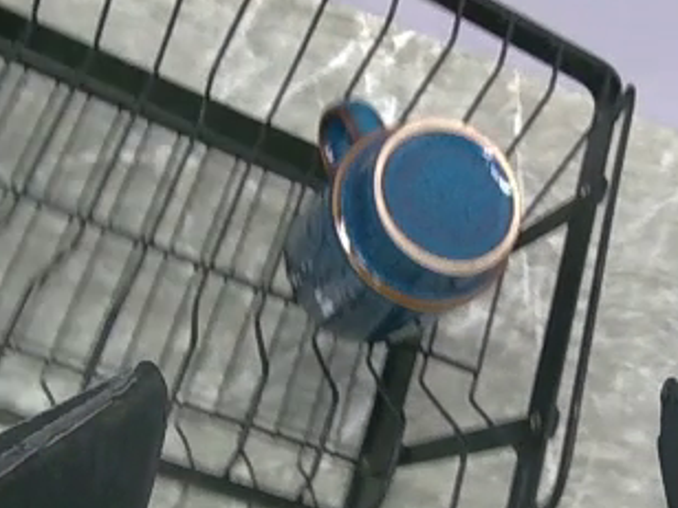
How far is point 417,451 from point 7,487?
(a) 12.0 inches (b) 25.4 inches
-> (a)
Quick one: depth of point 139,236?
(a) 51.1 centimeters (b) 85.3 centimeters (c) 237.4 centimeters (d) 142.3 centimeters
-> (a)
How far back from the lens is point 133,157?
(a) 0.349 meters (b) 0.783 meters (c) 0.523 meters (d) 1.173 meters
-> (c)
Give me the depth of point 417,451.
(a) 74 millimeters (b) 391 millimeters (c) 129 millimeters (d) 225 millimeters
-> (b)
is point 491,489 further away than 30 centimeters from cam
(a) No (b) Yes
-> (b)
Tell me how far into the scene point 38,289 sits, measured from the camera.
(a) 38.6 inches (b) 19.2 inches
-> (b)
